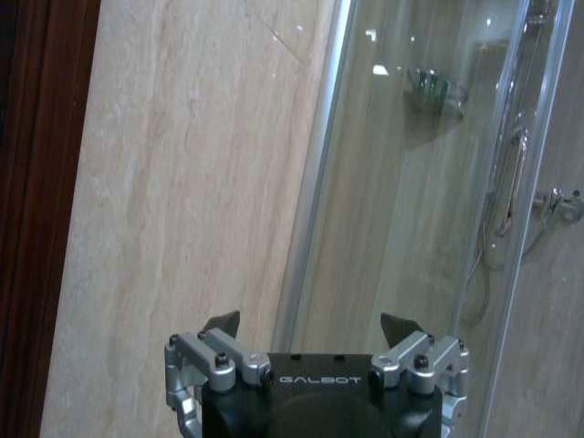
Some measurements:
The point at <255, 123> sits 55 cm from the camera.
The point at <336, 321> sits 66 cm from the camera.
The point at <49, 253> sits 31 cm from the camera.
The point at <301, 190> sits 70 cm from the camera.
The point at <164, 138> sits 41 cm from the camera.
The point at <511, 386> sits 108 cm from the camera.
